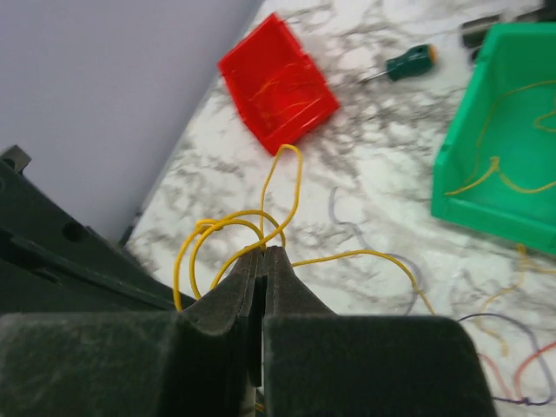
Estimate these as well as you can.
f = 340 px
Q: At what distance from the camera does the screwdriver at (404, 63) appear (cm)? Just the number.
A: 42.0
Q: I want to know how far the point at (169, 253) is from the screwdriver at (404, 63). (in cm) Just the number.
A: 45.7
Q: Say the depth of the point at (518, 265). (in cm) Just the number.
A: 32.1
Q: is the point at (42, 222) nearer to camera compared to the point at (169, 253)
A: yes
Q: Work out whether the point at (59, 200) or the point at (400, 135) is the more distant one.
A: point at (59, 200)
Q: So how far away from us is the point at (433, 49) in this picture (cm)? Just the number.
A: 40.9
